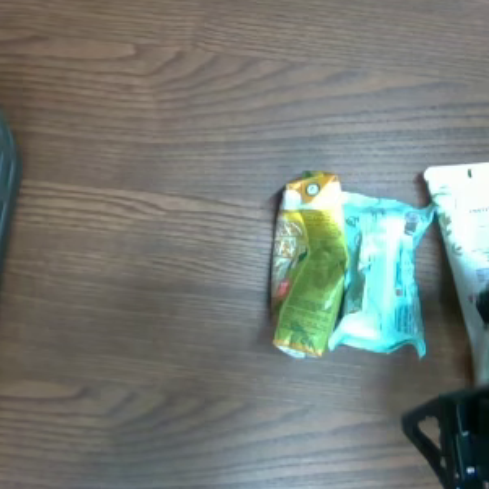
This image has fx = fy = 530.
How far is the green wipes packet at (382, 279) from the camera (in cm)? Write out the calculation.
True size ≈ 12.0 cm
Edges: (376, 350), (390, 200)
Size in pixels = √((390 − 376)² + (350 − 200)²) = 151 px
Depth = focal length × true size ÷ size in pixels = 530 × 12.0 ÷ 151 = 42.1 cm
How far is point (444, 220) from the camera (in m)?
0.414
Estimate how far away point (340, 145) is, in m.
0.442
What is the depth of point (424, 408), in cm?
33.2
